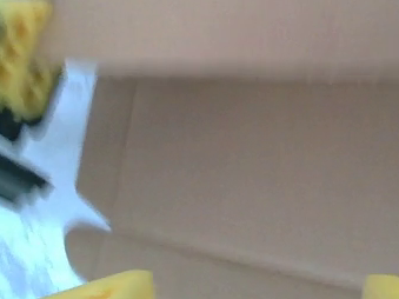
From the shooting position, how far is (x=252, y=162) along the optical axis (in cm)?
33.8

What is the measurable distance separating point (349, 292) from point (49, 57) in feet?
0.718

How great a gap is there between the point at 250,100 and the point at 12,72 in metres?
0.173

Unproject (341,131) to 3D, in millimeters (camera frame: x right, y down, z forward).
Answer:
(95, -12, 300)

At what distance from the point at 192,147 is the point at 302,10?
0.219 metres

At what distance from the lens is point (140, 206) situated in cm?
39.5

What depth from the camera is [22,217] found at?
1.589 feet

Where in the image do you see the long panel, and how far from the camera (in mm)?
[327,25], 157 mm

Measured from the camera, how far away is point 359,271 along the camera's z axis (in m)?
0.281

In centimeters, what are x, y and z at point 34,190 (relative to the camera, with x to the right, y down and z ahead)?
(-8.4, 2.0, 25.4)

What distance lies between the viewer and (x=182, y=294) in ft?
1.173

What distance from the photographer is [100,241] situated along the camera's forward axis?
1.366 feet

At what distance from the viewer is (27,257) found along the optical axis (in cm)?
47.0

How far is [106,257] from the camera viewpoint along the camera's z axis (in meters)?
0.409

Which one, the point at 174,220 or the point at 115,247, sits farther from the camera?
the point at 115,247

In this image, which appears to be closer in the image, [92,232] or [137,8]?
[137,8]

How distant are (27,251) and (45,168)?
0.260 ft

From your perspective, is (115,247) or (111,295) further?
(115,247)
